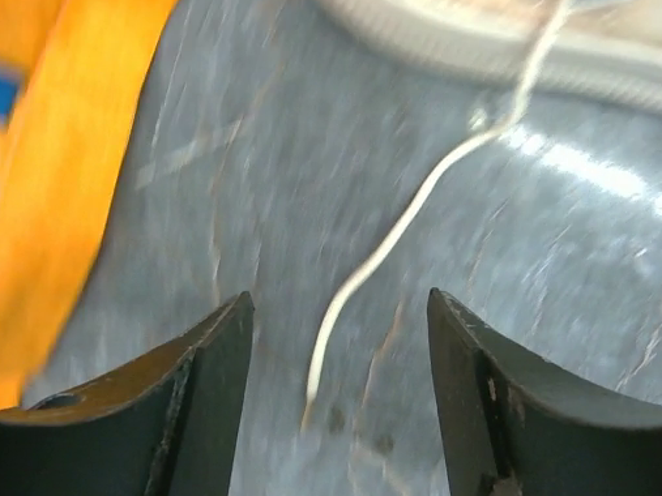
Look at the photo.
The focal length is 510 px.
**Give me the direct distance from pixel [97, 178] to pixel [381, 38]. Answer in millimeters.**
151mm.

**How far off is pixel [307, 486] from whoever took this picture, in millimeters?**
264mm.

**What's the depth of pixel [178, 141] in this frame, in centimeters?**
26.6cm.

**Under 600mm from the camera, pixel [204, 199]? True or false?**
True.

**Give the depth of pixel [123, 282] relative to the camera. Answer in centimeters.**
27.1cm.

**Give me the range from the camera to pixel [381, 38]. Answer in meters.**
0.236m.

